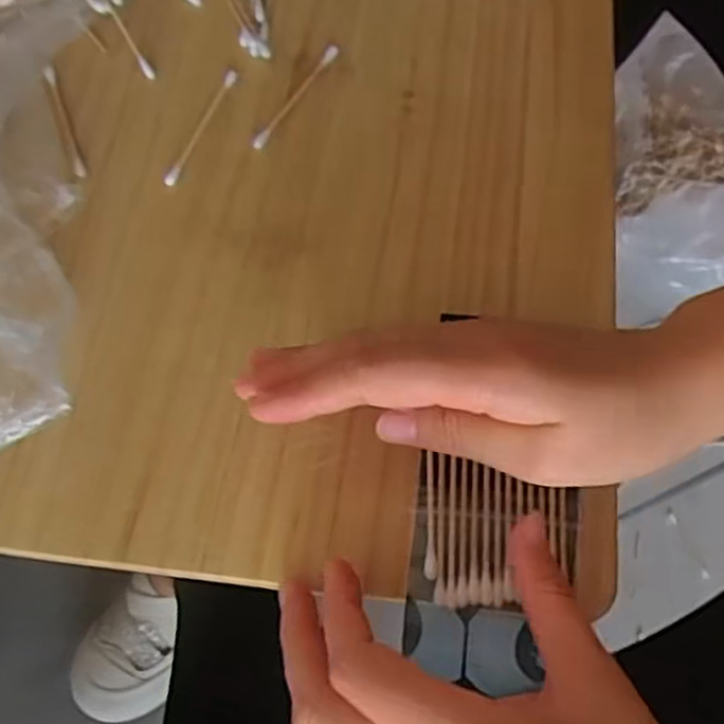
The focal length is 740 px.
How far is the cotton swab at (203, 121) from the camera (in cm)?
36.0
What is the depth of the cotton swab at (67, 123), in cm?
36.3
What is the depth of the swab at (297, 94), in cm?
36.6
